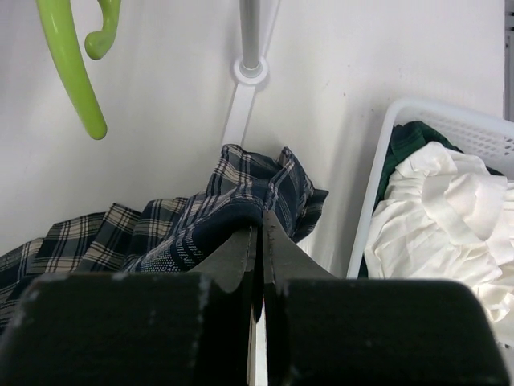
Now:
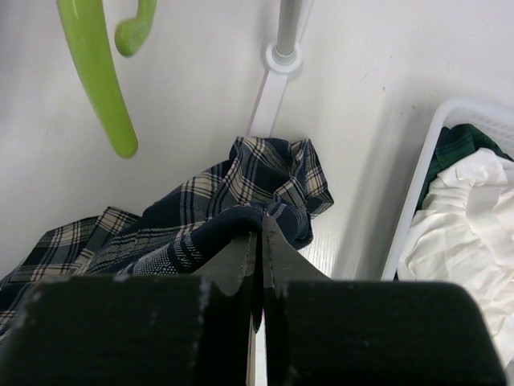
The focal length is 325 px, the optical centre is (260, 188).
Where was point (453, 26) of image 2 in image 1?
[400, 37]
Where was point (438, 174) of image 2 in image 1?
[396, 167]
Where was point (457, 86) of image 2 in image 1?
[409, 89]
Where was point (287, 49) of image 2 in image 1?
[252, 63]
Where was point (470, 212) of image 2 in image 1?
[425, 199]
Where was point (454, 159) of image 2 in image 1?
[408, 153]
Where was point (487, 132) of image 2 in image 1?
[436, 127]
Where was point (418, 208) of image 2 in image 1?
[380, 199]
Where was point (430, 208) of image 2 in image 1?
[391, 198]
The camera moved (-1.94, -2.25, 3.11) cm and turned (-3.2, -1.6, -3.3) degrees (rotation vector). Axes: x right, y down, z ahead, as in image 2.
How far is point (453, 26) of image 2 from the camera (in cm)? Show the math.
Same point in image 1: (400, 37)
Lens distortion: small
Corrected for the turn = (400, 37) rotated by (3.2, 1.6, 3.3) degrees = (424, 21)
Parallax in x = 424 − 453 = -29 px
Pixels from centre = 424 − 260 = 164 px
Depth = (focal length × move right − pixels from centre × move ahead) ÷ parallax = (325 × (-1.94) − 164 × 3.11) ÷ (-29) = (-630.5 − 510.04) ÷ (-29) = -1140.54 ÷ (-29) = 39.3 cm
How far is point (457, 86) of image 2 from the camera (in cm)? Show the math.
Same point in image 1: (409, 89)
Lens distortion: small
Corrected for the turn = (409, 89) rotated by (3.2, 1.6, 3.3) degrees = (429, 77)
Parallax in x = 429 − 457 = -28 px
Pixels from centre = 429 − 260 = 169 px
Depth = (focal length × move right − pixels from centre × move ahead) ÷ parallax = (325 × (-1.94) − 169 × 3.11) ÷ (-28) = (-630.5 − 525.59) ÷ (-28) = -1156.09 ÷ (-28) = 41.3 cm
